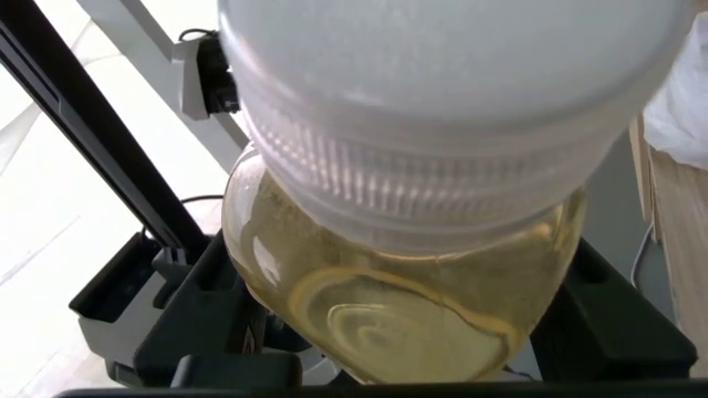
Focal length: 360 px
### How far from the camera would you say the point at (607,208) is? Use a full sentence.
In camera coordinates, the point at (607,208) has a depth of 134.5 centimetres.

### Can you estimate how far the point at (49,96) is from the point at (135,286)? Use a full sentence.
The distance separating the point at (135,286) and the point at (49,96) is roughly 28.4 centimetres.

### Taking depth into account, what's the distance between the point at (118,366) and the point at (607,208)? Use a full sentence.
The distance of the point at (118,366) from the point at (607,208) is about 153.6 centimetres.

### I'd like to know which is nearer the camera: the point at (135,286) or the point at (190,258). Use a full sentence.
Checking the point at (135,286) against the point at (190,258), the one with less depth is the point at (190,258).

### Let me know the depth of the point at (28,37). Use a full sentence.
The distance from the camera to the point at (28,37) comes out to 22.2 centimetres.

